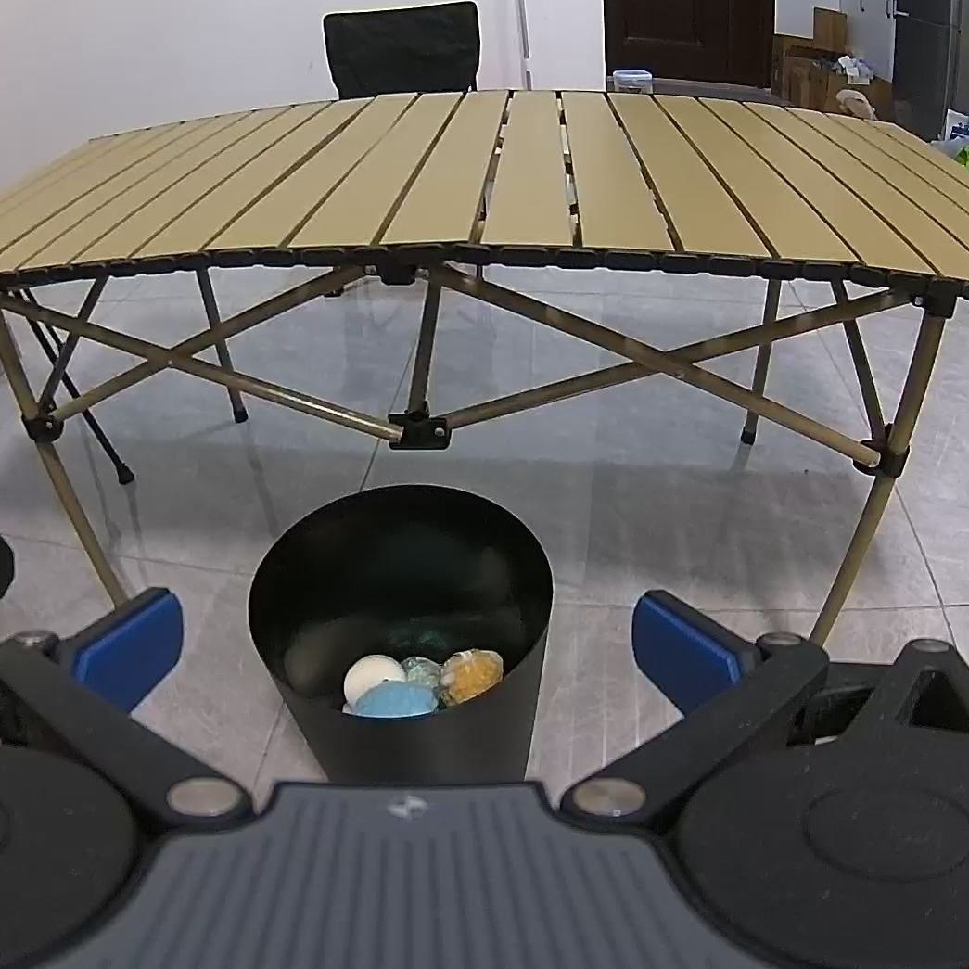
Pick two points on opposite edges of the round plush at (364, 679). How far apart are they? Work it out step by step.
True span ≈ 5.8 cm
Endpoints: (343, 691), (396, 662)
Span in pixels = √((396 - 343)² + (691 - 662)²) = 60 px
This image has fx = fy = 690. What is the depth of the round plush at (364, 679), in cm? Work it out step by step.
Depth = focal length · true span / span in pixels = 690 · 5.8 / 60 = 66.7 cm
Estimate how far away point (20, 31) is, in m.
1.883
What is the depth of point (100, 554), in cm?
75.1
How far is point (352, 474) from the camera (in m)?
1.002
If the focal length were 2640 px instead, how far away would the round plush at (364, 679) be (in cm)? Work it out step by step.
Depth = focal length · true span / span in pixels = 2640 · 5.8 / 60 = 255.2 cm
